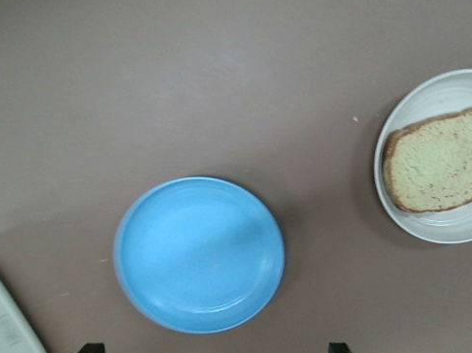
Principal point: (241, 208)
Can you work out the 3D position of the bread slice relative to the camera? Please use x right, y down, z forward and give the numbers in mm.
(236, -55, 435)
